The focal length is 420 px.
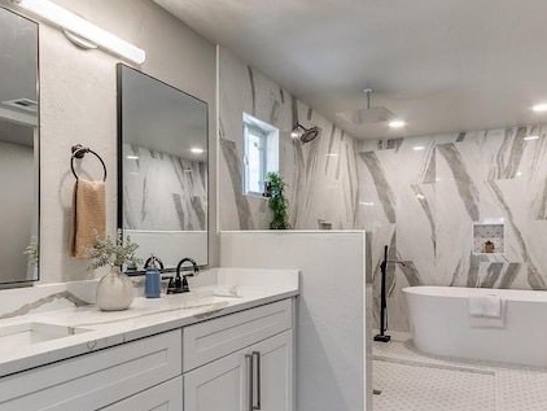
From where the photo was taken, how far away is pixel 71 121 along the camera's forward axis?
1879 mm

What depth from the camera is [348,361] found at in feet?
7.34

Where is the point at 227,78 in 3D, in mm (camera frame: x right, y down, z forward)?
(-301, -839, 2910)

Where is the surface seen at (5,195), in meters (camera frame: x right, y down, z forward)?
(-0.98, -0.03, 1.62)

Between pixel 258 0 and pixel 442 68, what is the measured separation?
5.02 ft

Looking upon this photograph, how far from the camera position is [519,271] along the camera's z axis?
14.9ft

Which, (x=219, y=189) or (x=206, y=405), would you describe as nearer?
(x=206, y=405)

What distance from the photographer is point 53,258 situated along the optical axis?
1761mm

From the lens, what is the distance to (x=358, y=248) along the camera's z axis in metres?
2.22

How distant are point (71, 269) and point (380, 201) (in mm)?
4117

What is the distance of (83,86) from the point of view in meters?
1.95

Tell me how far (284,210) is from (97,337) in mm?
2159

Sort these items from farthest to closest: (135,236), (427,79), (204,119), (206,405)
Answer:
1. (427,79)
2. (204,119)
3. (135,236)
4. (206,405)

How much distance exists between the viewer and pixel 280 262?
96.4 inches

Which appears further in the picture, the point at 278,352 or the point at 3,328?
the point at 278,352

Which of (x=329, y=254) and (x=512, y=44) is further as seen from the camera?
(x=512, y=44)

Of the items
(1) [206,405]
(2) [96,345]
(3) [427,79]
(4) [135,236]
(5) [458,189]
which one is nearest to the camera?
(2) [96,345]

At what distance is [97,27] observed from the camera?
77.3 inches

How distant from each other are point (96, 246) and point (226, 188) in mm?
1131

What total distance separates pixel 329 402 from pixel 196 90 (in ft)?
6.49

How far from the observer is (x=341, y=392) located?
224cm

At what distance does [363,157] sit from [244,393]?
403 centimetres

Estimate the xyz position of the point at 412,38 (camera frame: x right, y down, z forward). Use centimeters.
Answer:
(87, -103, 266)
